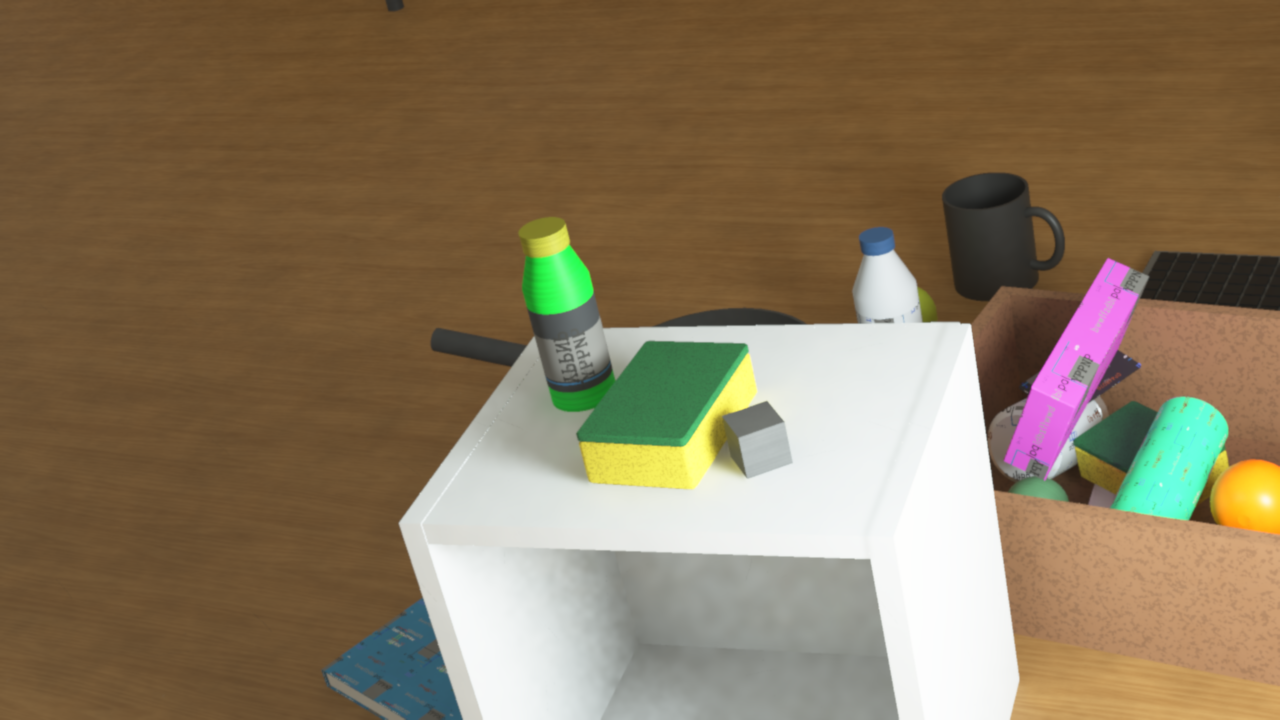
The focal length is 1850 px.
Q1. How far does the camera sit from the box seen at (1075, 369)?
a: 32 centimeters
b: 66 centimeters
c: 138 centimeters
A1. c

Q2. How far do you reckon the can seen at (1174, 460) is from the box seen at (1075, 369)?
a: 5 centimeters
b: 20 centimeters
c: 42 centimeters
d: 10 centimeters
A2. d

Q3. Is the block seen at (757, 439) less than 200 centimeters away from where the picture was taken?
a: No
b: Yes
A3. b

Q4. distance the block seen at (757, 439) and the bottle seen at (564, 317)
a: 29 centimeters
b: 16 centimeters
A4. b

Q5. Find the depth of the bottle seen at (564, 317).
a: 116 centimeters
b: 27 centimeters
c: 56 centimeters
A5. a

